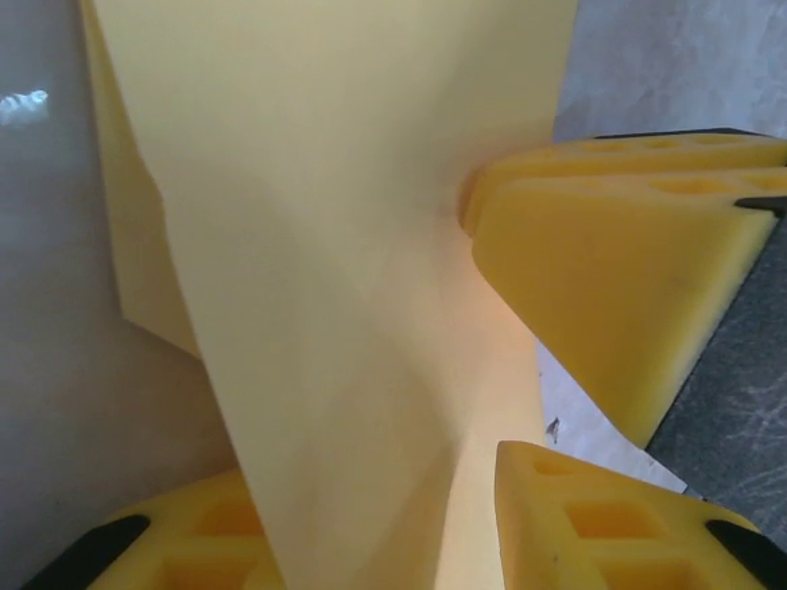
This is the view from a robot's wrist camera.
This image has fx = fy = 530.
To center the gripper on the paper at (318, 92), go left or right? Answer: Left
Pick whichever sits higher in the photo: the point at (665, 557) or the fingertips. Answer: The fingertips
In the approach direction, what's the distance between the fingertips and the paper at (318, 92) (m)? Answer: 0.008 metres
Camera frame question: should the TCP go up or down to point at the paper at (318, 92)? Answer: Up
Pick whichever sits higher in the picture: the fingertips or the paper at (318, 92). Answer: The paper at (318, 92)
